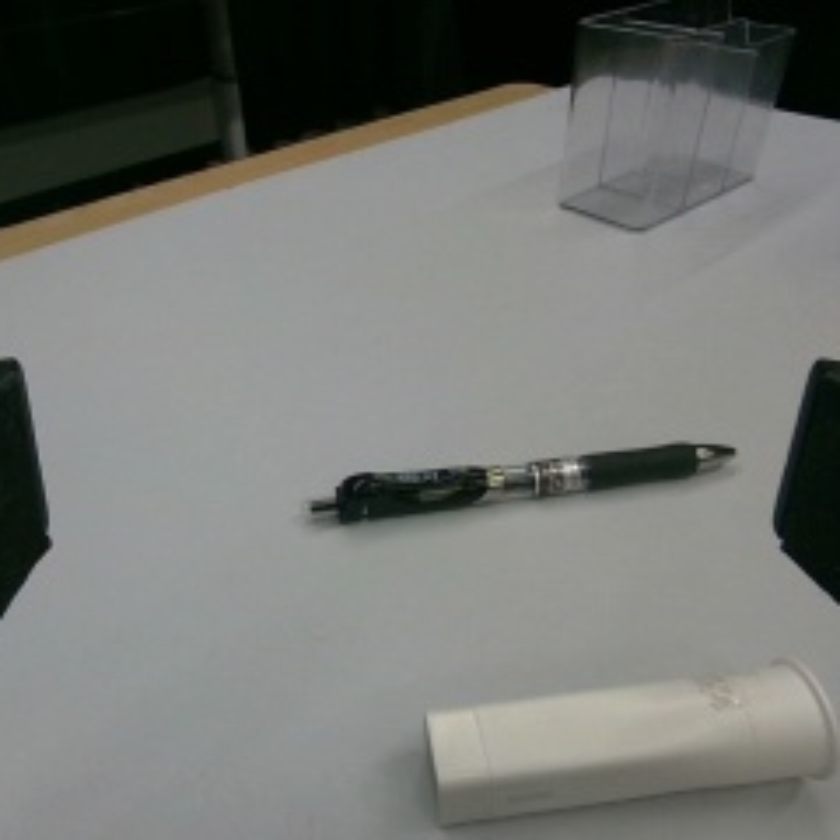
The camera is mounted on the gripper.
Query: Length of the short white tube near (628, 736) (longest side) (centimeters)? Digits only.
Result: 8.9
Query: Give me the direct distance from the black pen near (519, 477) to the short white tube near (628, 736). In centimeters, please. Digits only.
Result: 10.2
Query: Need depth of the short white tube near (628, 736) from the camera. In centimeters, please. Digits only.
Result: 16.7
